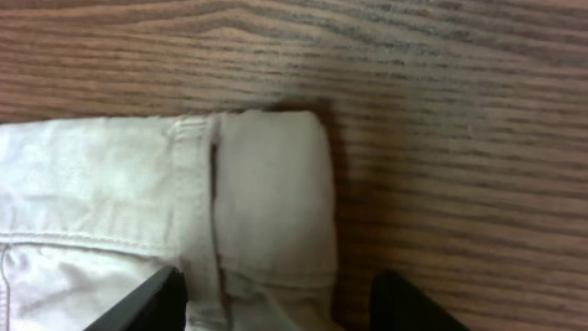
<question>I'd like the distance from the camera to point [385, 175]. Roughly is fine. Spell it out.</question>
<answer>Twelve centimetres</answer>
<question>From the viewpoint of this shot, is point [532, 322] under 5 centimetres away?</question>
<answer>Nope</answer>
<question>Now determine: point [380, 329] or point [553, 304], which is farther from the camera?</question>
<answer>Point [553, 304]</answer>
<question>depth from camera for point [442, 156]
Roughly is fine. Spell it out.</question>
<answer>Eleven centimetres</answer>
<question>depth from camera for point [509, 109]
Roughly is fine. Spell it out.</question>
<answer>Eleven centimetres</answer>
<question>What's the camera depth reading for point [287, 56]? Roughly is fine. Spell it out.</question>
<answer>Twelve centimetres</answer>
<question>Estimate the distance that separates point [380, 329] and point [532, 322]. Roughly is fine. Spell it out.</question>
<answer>Five centimetres</answer>
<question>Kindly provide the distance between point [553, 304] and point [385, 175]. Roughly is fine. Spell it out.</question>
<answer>Six centimetres</answer>
